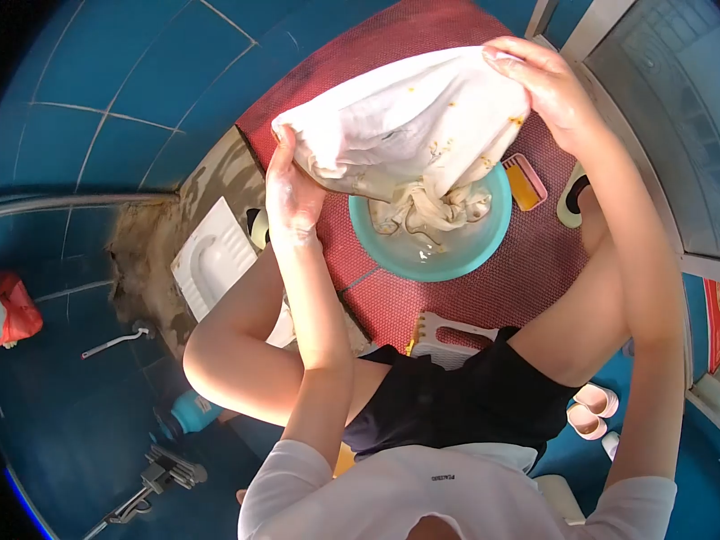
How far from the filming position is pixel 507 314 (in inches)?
25.36

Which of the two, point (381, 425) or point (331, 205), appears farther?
point (331, 205)

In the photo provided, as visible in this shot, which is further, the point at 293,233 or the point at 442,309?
the point at 442,309

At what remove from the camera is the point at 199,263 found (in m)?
0.914

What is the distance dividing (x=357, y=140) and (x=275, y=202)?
4.08 inches

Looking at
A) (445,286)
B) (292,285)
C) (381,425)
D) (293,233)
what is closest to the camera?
(293,233)

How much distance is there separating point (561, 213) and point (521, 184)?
12.8 cm

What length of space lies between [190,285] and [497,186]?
1003mm

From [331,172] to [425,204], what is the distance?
271 mm

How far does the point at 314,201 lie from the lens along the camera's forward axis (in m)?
0.293

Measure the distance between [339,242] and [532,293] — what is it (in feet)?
1.738

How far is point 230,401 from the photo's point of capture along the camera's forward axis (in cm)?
30.4

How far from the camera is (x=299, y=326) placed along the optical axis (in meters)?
0.348

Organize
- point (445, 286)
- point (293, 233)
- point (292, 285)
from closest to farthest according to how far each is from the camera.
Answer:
point (293, 233), point (292, 285), point (445, 286)

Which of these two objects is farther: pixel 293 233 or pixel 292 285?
pixel 292 285

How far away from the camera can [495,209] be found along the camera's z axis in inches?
20.73

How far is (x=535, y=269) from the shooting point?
60.4 cm

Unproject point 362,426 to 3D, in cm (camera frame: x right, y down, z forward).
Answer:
(-0.1, 23.8, 37.6)

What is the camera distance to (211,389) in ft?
1.009

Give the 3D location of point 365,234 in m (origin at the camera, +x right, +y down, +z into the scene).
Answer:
(0.011, -0.073, 0.580)

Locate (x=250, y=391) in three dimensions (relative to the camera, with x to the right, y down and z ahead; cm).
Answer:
(-14.2, 15.2, 30.8)

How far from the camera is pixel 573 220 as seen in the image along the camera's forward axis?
524 mm

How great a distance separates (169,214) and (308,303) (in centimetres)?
89.0
